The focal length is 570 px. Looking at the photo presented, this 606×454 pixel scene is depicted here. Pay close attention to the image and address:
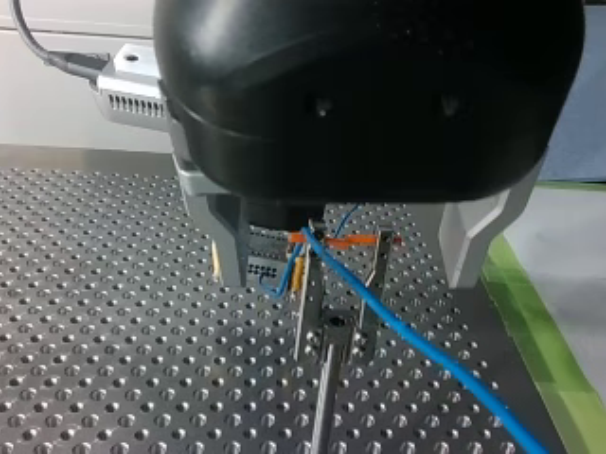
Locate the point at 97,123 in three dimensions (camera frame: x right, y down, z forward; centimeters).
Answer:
(-39.1, -19.6, 110.7)

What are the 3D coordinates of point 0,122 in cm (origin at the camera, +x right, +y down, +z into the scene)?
(-56.4, -19.6, 108.8)

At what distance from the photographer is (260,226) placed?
14.55 inches

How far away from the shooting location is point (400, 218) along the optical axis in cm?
58.0

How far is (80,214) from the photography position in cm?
53.0

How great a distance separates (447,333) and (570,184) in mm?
391

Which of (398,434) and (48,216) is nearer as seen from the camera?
(398,434)

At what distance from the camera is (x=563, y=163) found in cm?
75.1

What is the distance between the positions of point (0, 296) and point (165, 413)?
6.74 inches

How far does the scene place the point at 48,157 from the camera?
2.065ft

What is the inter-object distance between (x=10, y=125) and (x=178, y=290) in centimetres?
83.1

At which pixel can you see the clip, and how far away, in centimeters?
[336,328], 22.3 centimeters

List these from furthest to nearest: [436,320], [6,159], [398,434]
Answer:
[6,159]
[436,320]
[398,434]

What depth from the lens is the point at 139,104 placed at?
269mm

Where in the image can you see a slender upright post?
[320,405]

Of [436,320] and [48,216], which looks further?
[48,216]

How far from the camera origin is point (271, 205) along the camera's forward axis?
360 mm

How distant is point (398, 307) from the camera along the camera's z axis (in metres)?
0.447

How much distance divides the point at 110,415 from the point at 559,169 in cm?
63.1
